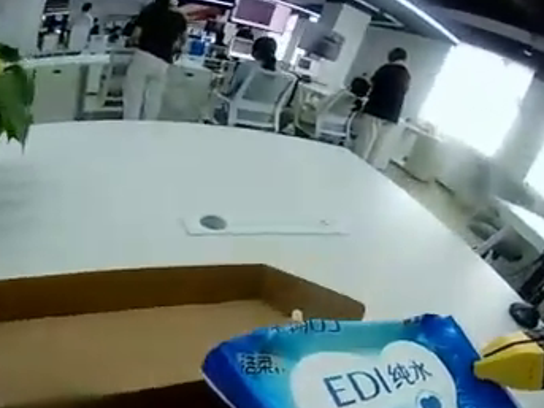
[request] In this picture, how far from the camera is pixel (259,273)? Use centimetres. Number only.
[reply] 35.8
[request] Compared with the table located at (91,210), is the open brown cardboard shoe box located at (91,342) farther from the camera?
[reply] no
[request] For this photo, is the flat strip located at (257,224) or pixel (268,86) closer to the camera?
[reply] flat strip located at (257,224)
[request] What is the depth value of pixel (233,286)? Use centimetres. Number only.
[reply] 34.4
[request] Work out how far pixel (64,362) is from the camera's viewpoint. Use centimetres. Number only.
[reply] 17.6
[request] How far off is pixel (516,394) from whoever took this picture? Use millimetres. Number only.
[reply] 337
